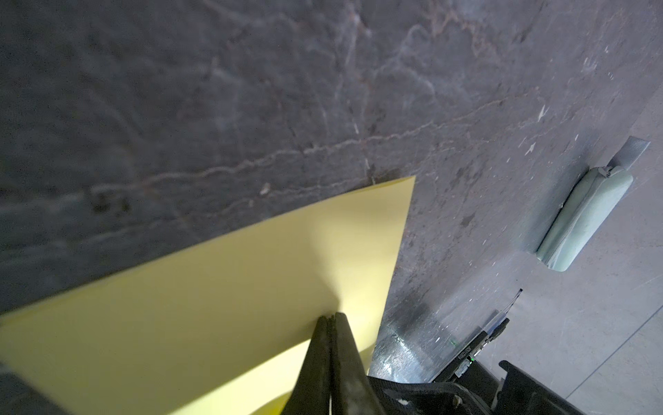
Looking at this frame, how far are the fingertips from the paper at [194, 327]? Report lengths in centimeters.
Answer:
5.2 centimeters
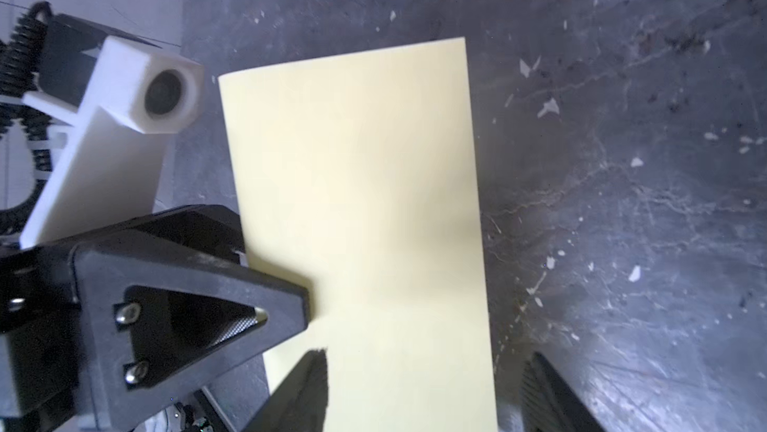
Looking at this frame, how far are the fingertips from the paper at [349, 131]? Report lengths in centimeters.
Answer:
7.5 centimeters
